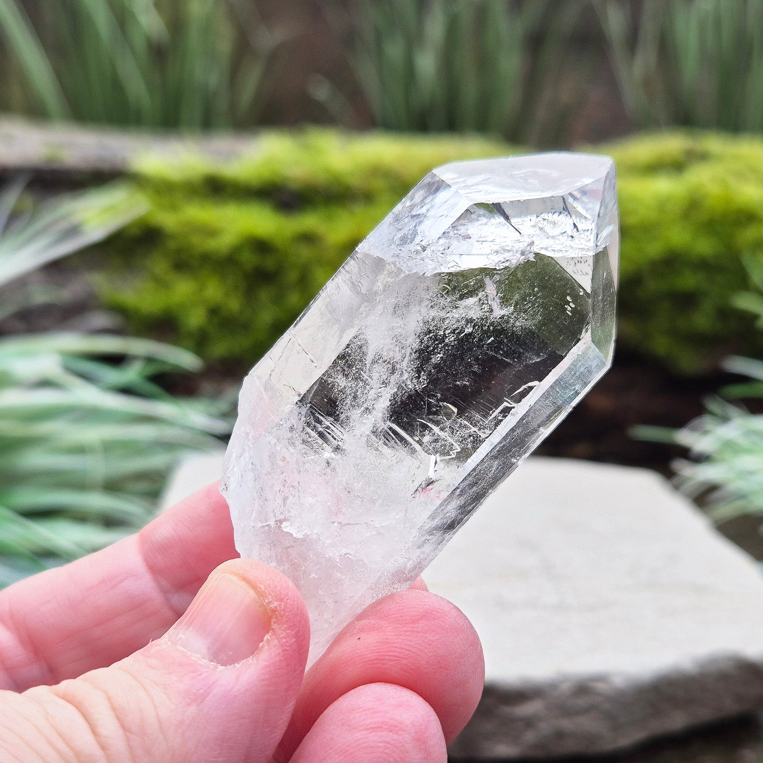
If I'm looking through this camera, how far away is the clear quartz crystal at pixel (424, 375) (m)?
0.154
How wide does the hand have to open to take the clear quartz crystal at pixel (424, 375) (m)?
0.037
